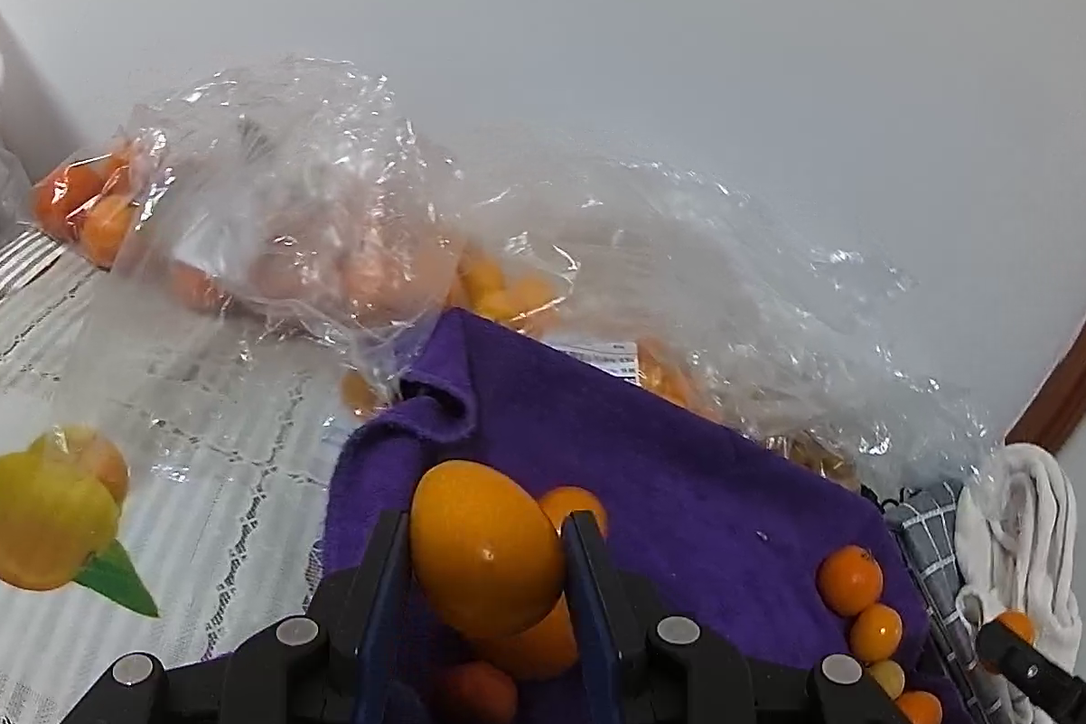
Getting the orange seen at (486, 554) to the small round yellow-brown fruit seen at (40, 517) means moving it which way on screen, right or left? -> Left.
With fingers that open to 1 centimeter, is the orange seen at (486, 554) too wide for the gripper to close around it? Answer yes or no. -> Yes.
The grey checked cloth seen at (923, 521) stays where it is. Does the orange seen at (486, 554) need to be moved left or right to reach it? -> Right.
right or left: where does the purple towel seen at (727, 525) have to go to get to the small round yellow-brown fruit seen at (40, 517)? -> Left.
